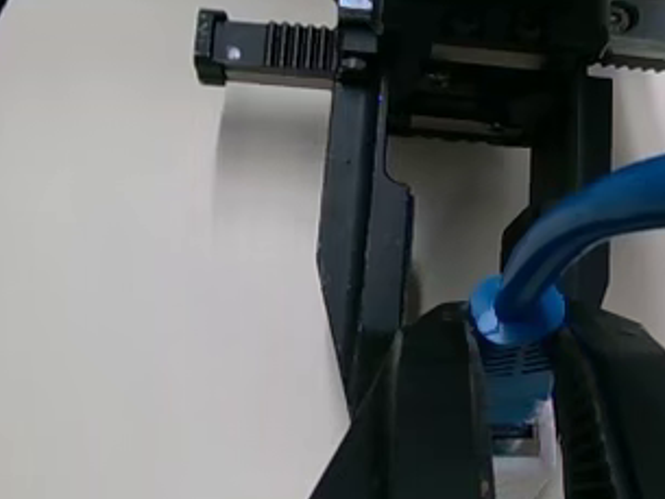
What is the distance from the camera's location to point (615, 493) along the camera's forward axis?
0.065 meters

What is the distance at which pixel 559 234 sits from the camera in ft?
0.225

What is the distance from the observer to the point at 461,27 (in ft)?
0.401

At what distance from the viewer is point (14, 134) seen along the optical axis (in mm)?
180

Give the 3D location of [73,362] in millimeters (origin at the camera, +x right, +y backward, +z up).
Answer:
(-46, -158, -20)

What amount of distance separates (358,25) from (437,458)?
0.081 metres

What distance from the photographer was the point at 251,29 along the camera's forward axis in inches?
6.01

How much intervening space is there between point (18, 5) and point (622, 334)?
16.3 cm

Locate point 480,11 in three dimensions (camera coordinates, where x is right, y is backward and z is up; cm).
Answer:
(2.1, -12.2, 3.4)

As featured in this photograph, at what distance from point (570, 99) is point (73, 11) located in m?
0.114

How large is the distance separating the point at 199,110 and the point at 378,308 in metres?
0.073

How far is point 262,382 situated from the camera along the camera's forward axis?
0.154 metres

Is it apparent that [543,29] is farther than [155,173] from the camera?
No

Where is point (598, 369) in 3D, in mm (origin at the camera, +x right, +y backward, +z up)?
(24, -75, -11)

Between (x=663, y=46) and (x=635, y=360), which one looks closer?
(x=635, y=360)

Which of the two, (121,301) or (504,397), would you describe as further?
(121,301)

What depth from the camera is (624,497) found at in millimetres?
64

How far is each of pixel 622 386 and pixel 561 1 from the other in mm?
69

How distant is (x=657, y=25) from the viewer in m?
0.130

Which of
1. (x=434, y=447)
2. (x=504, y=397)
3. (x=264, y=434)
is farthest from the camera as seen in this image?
(x=264, y=434)

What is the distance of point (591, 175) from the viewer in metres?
0.136

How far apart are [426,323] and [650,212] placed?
33mm

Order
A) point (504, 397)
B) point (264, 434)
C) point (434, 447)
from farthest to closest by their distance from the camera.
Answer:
point (264, 434)
point (504, 397)
point (434, 447)
